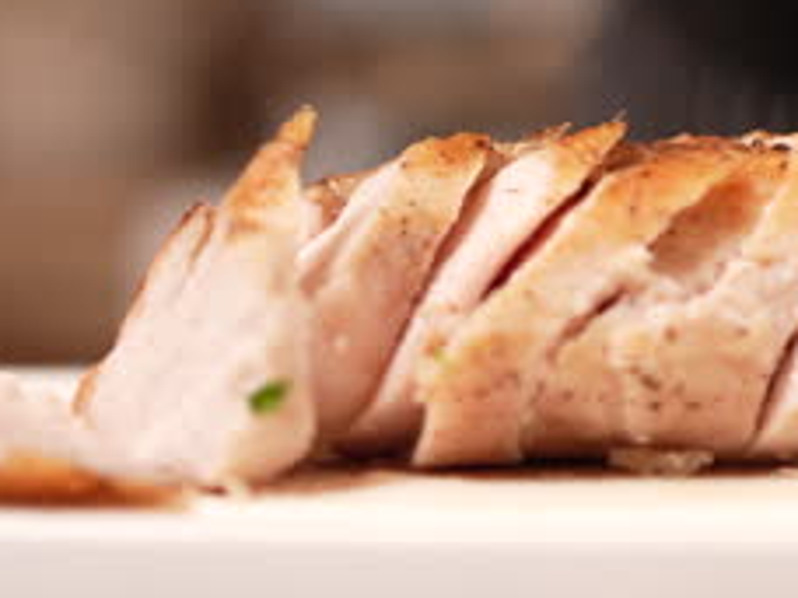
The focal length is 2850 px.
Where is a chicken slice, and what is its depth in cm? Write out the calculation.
Location: (218, 337)
Endpoints: (173, 477), (299, 113)
Apparent size = √((299 − 173)² + (477 − 113)²) = 385 px
Real size ≈ 4.6 cm
Distance = focal length × real size ÷ apparent size = 2850 × 4.6 ÷ 385 = 34.1 cm
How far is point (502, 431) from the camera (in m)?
0.354
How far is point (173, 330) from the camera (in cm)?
34.7
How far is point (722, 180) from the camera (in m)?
0.359
